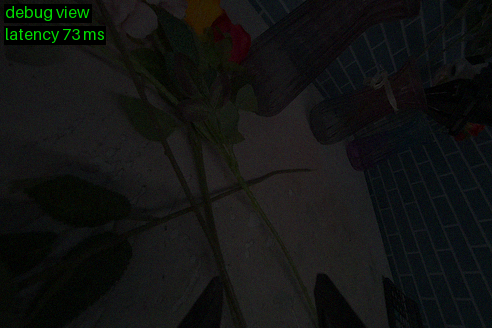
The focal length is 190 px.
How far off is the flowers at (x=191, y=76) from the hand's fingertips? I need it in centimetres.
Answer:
16.3 cm
